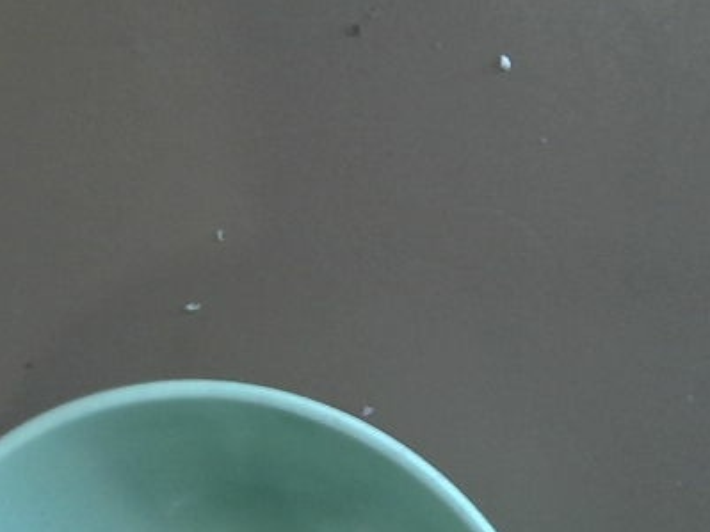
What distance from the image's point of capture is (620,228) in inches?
7.44

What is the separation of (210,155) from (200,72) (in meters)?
0.021

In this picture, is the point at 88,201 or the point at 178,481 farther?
the point at 88,201

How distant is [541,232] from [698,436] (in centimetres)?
6.0

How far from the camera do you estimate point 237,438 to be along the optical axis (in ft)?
0.593

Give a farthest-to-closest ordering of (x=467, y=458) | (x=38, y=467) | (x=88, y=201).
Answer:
(x=88, y=201), (x=467, y=458), (x=38, y=467)

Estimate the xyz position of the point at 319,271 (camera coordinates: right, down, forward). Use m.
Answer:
(-0.009, 0.001, 0.203)

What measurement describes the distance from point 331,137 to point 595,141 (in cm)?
6.3

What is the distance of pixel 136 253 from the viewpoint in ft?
0.696

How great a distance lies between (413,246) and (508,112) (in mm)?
39

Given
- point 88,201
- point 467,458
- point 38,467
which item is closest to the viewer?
point 38,467

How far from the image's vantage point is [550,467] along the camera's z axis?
0.618 feet

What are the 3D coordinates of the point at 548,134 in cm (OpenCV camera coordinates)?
(4.6, -3.1, 19.4)

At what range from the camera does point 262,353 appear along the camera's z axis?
20.4 cm

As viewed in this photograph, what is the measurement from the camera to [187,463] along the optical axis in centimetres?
18.3

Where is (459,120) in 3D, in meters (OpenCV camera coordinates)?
(0.025, -0.035, 0.198)

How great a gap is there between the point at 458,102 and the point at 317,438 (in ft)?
0.282

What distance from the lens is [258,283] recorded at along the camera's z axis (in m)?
0.205

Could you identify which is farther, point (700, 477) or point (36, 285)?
point (36, 285)

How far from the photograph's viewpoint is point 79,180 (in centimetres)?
21.6

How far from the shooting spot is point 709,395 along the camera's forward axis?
182 mm

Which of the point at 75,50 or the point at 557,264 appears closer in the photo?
the point at 557,264

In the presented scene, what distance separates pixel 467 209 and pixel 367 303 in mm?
33
